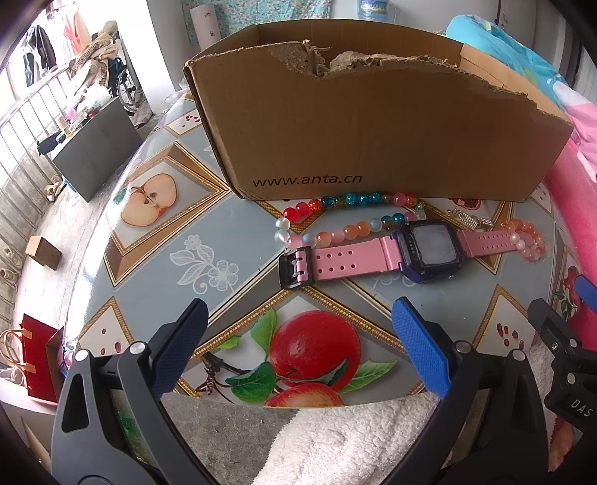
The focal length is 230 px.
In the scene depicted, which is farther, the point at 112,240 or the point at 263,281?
the point at 112,240

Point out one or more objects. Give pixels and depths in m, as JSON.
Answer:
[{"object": "worktop", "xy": [156, 261], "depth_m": 0.151}, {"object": "watch", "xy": [377, 257], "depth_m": 0.132}, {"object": "cardboard box", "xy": [373, 126], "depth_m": 0.114}]

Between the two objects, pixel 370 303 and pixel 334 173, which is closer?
pixel 370 303

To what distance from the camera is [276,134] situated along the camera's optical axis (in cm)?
12.2

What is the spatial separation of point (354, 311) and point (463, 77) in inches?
5.82

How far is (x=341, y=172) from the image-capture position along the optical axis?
148 mm

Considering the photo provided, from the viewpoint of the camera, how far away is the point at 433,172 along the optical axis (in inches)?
5.58

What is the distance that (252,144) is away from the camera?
127 millimetres

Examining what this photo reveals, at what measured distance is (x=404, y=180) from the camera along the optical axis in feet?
0.494

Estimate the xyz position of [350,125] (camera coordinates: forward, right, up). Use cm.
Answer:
(11.5, 2.8, 6.3)

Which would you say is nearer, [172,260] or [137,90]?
[172,260]

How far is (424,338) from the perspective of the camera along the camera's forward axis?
0.075 metres

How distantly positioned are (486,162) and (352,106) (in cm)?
11.5

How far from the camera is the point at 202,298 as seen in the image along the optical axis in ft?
0.446

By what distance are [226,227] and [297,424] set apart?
0.166 meters

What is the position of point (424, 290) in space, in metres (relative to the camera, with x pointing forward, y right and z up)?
(0.128, 0.079, -0.033)

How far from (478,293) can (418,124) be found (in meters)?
0.119

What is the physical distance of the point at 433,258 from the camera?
123 millimetres
